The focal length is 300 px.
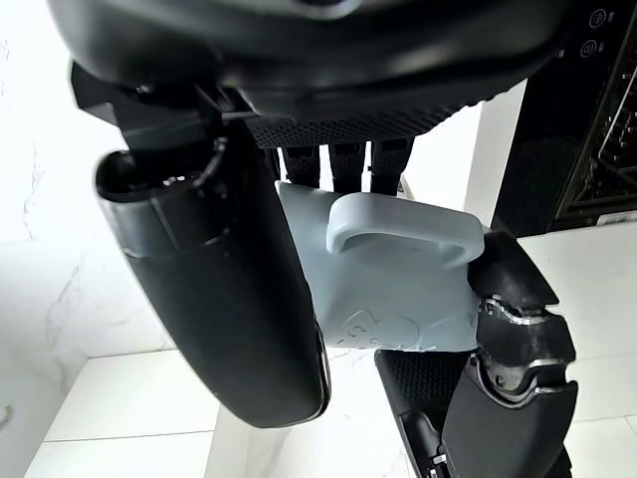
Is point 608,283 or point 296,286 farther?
point 608,283

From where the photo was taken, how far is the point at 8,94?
619 mm

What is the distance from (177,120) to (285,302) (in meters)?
0.039

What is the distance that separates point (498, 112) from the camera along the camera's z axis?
0.278 metres

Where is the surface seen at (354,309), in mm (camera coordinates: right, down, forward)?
(14, 23, 114)

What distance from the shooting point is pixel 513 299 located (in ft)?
0.362

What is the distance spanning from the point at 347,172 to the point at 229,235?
9.3 cm

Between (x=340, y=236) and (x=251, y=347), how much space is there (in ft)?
0.157

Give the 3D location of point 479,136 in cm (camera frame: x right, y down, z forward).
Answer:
(15.6, -10.7, 29.0)

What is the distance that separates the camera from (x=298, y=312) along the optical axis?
7.0cm

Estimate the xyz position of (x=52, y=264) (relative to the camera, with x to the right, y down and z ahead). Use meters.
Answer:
(-0.764, 0.046, 0.863)

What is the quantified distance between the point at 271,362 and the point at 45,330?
53.05 inches

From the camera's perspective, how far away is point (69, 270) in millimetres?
880

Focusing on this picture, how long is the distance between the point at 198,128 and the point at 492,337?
0.393 feet

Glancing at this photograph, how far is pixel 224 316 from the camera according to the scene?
61 millimetres

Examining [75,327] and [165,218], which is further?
[75,327]

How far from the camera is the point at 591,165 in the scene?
36.0 cm

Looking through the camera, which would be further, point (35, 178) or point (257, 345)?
point (35, 178)

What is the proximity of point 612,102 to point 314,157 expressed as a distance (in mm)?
388

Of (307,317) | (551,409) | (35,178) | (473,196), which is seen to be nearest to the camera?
(307,317)

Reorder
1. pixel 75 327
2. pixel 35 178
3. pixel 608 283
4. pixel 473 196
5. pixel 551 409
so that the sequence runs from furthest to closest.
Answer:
pixel 75 327, pixel 35 178, pixel 608 283, pixel 473 196, pixel 551 409

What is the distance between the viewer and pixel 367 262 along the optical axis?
10.9 centimetres

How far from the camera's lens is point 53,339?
105.5cm
